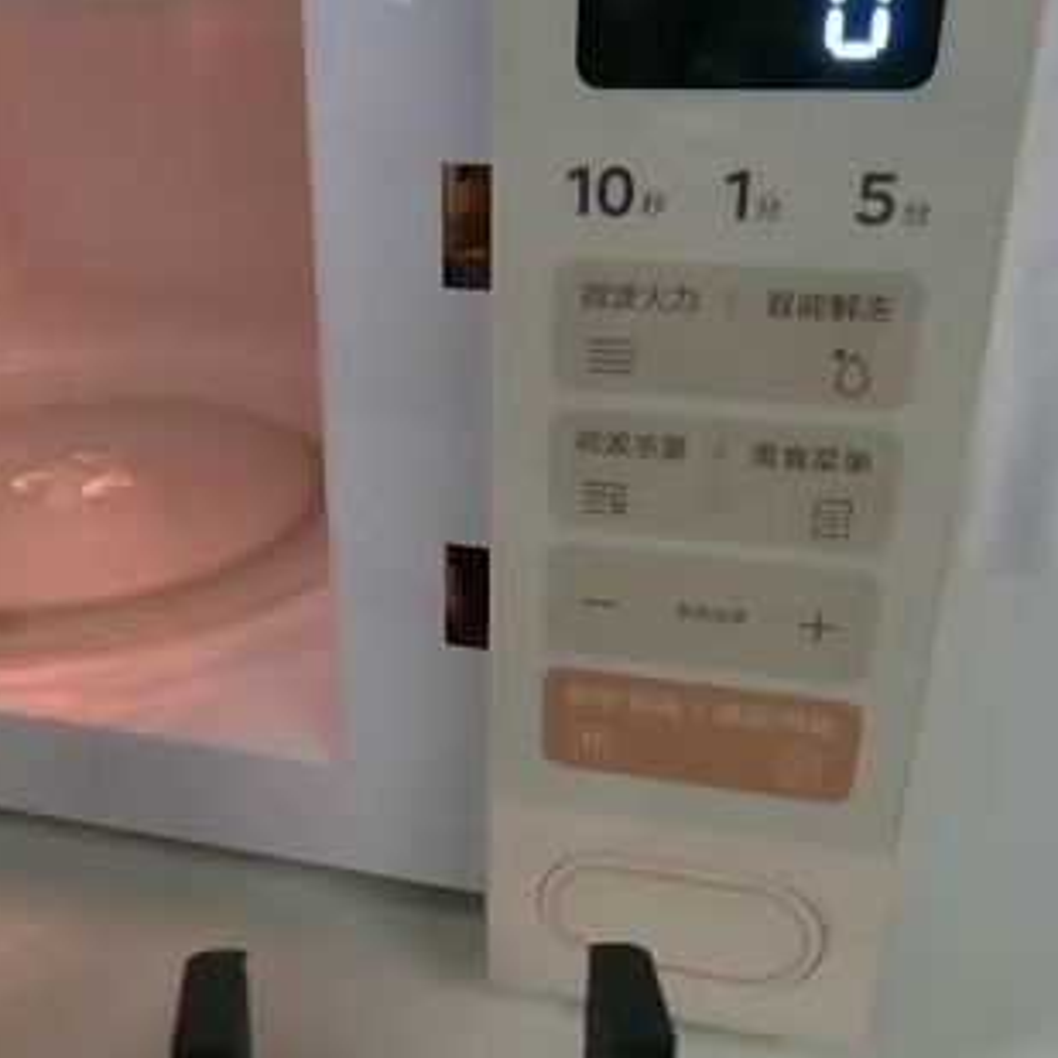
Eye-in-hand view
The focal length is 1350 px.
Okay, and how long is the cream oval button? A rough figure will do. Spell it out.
Two inches.
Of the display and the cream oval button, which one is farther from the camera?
The cream oval button.
